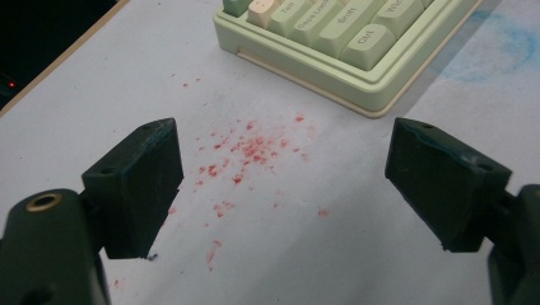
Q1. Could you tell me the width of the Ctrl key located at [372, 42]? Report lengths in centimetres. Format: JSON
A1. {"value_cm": 1.6}

